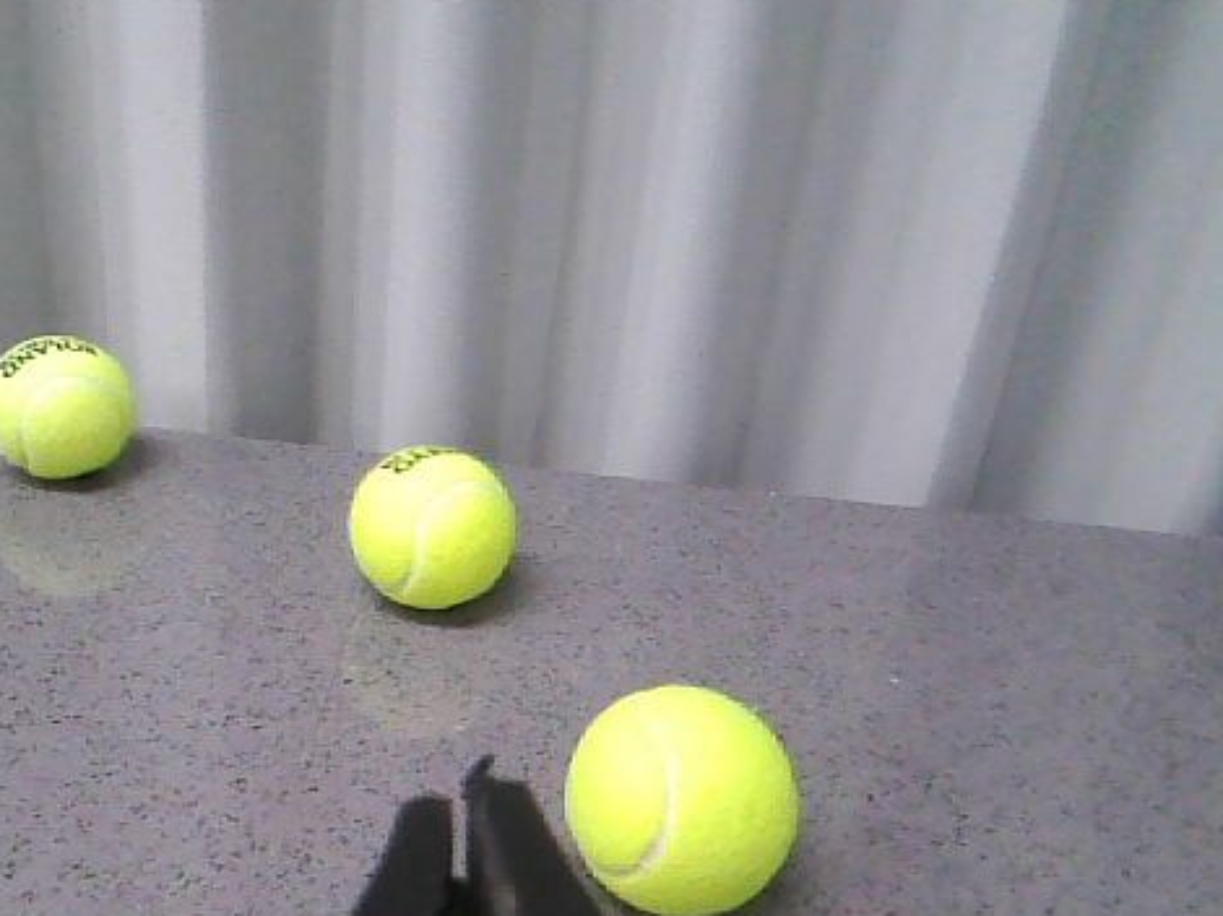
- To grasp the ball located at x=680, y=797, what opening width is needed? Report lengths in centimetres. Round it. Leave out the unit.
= 7
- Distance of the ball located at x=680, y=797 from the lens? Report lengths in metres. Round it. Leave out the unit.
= 0.35
